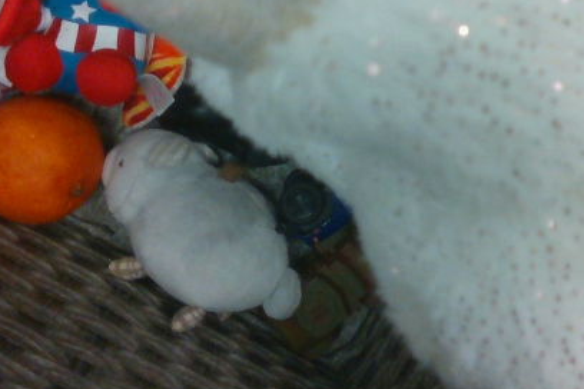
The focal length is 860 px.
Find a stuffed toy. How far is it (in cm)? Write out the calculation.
Pixel: (208, 243)
Opposite edges: (188, 139), (209, 309)
Size in the image = sqrt((209 - 188)^2 + (309 - 139)^2) = 171 px
Actual size ≈ 10.3 cm
Depth = focal length * actual size / size in the image = 860 * 10.3 / 171 = 51.8 cm
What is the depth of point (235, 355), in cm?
53.3
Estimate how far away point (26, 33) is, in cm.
53.0
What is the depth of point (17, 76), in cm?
52.7
